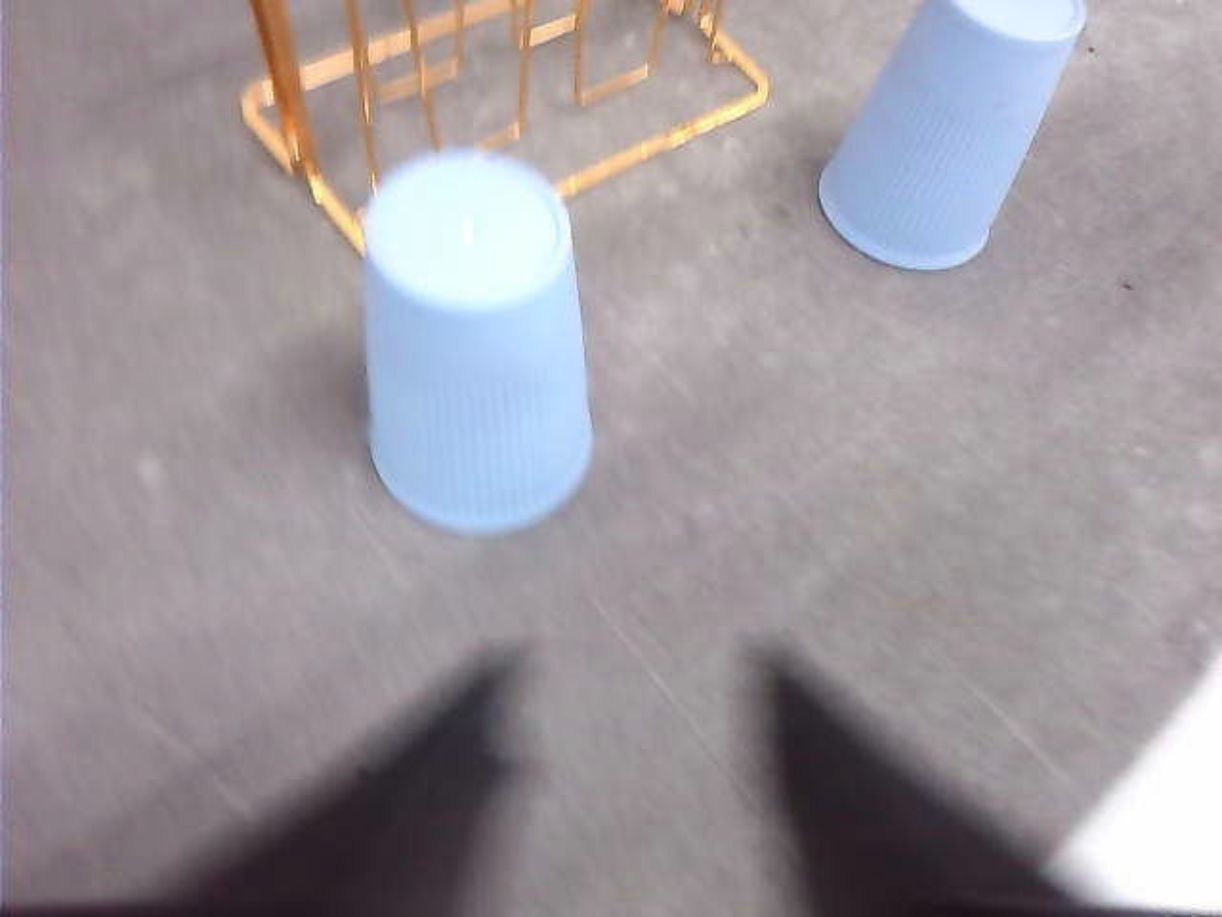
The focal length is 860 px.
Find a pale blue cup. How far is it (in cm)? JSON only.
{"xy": [913, 186], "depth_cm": 37.7}
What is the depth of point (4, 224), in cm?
36.4
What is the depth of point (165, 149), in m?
0.394
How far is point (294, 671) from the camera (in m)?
0.285
